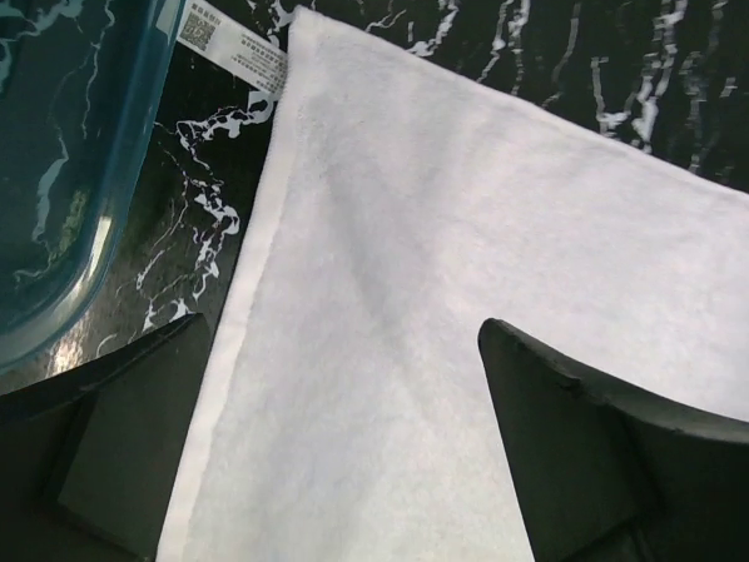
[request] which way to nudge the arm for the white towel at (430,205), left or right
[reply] right
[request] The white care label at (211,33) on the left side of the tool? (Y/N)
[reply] Y
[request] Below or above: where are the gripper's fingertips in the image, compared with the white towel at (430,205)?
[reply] below
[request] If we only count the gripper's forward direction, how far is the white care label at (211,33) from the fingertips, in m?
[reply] approx. 0.191 m
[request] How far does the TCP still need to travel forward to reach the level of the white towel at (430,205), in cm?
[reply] approx. 16.4 cm
